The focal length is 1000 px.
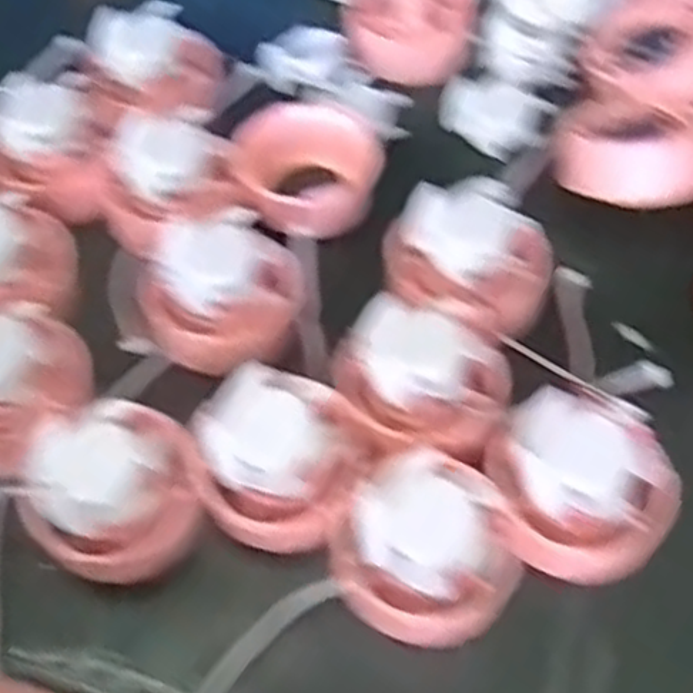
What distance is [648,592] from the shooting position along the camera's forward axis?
333 mm

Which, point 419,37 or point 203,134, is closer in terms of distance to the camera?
point 203,134

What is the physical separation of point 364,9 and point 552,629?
0.911 feet

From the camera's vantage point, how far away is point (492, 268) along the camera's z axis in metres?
0.361

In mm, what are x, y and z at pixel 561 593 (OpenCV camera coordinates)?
(70, 81, 335)

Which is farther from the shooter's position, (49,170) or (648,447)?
(49,170)

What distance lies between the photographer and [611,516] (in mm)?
309

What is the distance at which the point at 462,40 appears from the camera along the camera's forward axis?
446 mm

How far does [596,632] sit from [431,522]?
0.234 ft

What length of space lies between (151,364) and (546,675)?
168 millimetres

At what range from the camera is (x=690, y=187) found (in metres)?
0.393

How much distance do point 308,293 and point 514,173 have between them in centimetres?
10.6

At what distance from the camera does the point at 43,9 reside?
0.531m

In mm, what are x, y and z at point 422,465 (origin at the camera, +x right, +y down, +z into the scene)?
(23, 36, 310)

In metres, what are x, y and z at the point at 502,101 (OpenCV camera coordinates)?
(0.067, -0.105, 0.429)

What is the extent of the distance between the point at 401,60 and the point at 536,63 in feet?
0.198

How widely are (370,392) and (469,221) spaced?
0.241 ft

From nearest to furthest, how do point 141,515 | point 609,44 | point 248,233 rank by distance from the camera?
point 141,515
point 248,233
point 609,44

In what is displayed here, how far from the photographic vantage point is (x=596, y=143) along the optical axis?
1.274 feet

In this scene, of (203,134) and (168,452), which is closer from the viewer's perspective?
(168,452)

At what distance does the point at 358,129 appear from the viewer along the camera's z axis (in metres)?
0.428

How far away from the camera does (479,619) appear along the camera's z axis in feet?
1.030

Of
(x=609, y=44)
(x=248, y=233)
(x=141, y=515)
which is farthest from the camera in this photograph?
(x=609, y=44)
